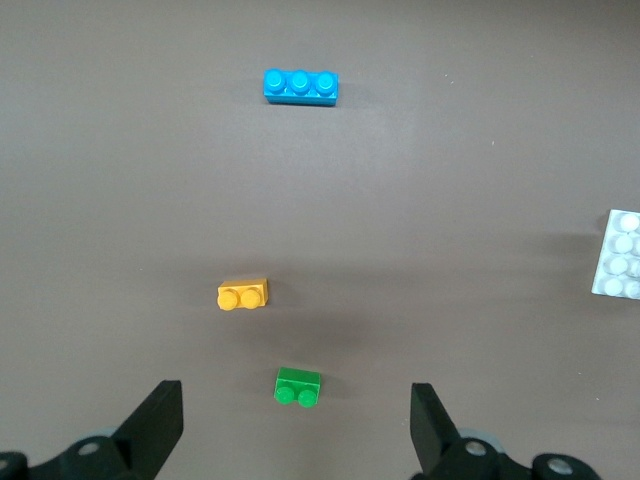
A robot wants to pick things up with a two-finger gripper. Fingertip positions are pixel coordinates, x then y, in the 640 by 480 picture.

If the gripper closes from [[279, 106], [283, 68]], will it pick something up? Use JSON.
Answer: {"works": true}

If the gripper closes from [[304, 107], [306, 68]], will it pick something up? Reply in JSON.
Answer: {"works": true}

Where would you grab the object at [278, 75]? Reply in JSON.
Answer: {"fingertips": [[300, 108], [302, 66]]}

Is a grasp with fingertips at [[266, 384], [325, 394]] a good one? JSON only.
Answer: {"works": true}

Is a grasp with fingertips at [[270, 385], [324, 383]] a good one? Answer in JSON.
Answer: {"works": true}

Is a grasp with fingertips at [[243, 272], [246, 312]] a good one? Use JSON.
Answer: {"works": true}

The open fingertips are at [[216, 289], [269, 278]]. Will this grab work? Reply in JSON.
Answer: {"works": true}

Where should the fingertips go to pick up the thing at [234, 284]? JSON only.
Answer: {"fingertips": [[242, 275], [246, 309]]}

